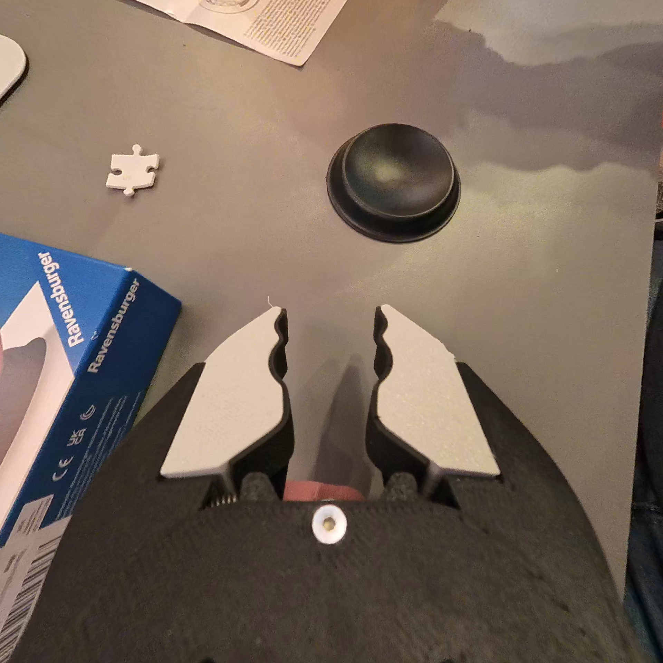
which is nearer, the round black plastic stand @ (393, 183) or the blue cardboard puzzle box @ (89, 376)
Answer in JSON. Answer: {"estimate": "blue cardboard puzzle box"}
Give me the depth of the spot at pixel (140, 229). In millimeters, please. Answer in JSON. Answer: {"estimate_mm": 177}
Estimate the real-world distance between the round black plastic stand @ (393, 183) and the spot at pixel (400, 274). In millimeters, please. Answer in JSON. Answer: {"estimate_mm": 58}
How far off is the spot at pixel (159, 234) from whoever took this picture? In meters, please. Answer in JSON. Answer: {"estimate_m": 0.177}
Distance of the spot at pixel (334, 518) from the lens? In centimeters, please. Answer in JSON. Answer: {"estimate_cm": 5.1}
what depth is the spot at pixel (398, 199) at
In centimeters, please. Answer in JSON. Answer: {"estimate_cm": 17.4}
